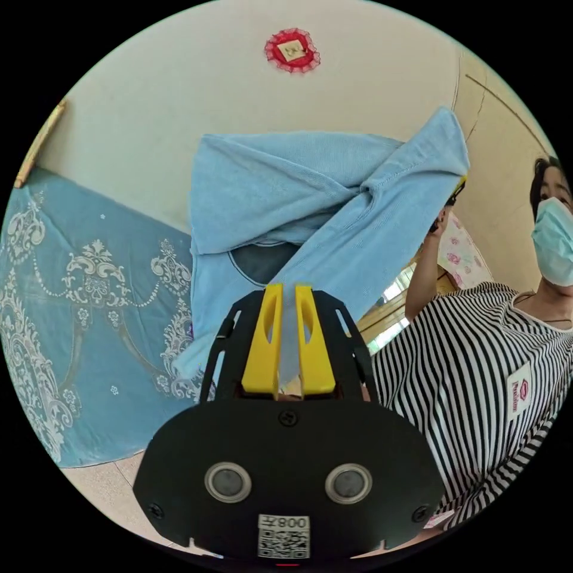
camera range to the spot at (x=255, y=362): 7 cm
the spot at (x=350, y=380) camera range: 6 cm
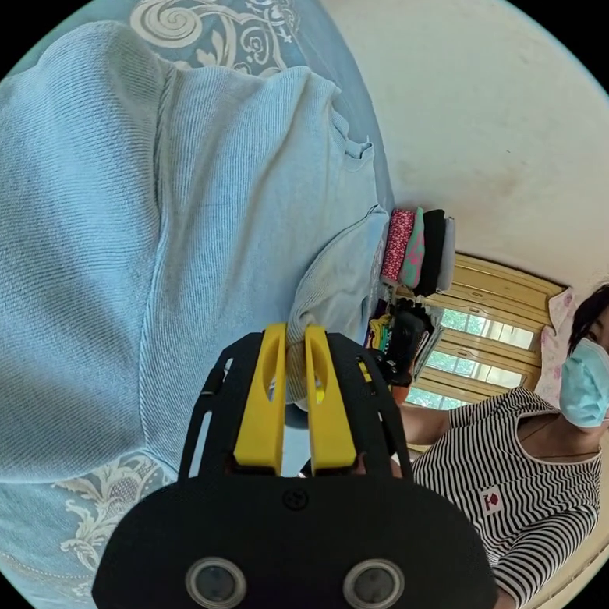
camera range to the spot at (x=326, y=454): 6 cm
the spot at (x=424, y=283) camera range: 94 cm
